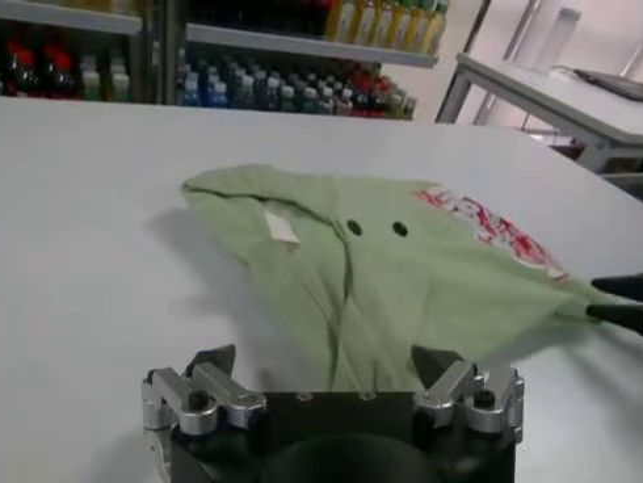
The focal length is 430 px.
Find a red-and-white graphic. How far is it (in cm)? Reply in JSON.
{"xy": [497, 231], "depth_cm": 38.6}
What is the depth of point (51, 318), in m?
0.244
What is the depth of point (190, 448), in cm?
14.8
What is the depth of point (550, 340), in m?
0.334
